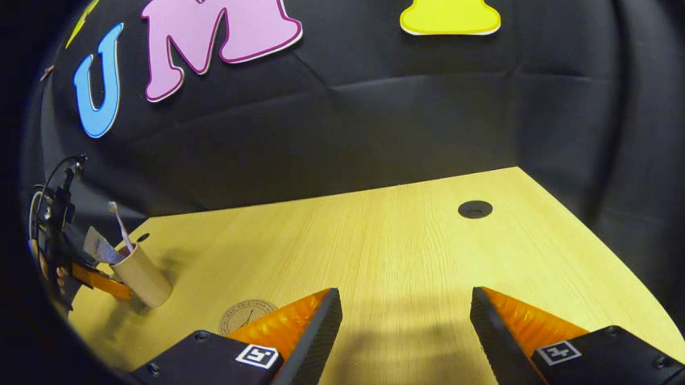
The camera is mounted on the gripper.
Looking through the camera, the spot at column 263, row 273 is about thirty-three centimetres away.
The distance from the camera to the spot at column 323, row 317 is twelve centimetres.
Comparing the spot at column 294, row 41 with the spot at column 392, row 300, the object at greater depth is the spot at column 294, row 41.
From the lens, the spot at column 407, row 200 is about forty-two centimetres away.
